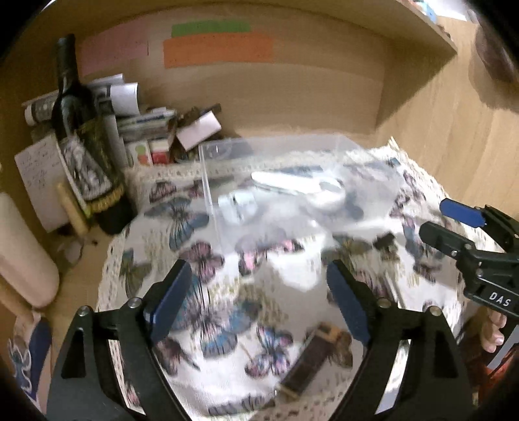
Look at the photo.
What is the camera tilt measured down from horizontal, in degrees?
42
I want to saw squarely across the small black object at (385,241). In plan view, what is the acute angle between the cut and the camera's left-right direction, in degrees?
72
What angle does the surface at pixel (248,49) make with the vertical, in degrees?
1
